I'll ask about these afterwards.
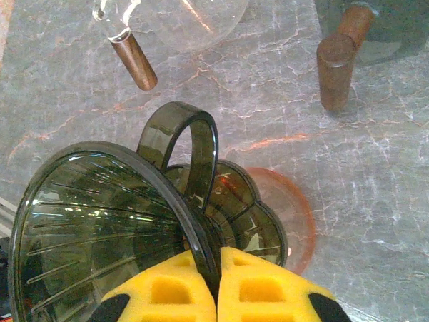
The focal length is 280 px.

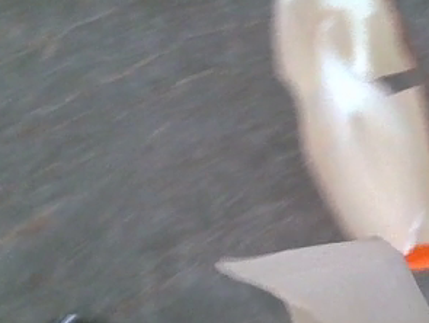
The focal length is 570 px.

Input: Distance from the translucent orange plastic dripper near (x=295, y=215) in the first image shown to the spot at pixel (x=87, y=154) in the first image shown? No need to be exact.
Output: They're about 19 cm apart.
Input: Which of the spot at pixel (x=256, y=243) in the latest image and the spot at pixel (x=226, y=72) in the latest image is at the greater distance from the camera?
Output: Looks like the spot at pixel (x=226, y=72) in the latest image.
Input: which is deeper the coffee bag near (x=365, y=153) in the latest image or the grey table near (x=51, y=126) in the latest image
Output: It would be the grey table.
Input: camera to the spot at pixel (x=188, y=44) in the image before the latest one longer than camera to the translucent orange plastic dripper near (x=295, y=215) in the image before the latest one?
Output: Yes
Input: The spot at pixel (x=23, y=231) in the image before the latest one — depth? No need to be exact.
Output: About 12 cm from the camera.
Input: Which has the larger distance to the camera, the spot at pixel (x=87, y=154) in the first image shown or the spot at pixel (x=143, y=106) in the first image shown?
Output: The spot at pixel (x=143, y=106) in the first image shown sits farther back.
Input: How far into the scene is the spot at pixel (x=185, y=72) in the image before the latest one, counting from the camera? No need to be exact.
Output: About 31 cm.
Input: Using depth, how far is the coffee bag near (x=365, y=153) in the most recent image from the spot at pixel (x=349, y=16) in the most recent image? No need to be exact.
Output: Just about 7 cm.
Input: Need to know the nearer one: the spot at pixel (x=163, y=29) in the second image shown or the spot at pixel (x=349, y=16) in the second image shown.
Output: The spot at pixel (x=349, y=16) in the second image shown.
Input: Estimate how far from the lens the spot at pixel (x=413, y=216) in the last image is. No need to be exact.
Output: Around 29 cm.
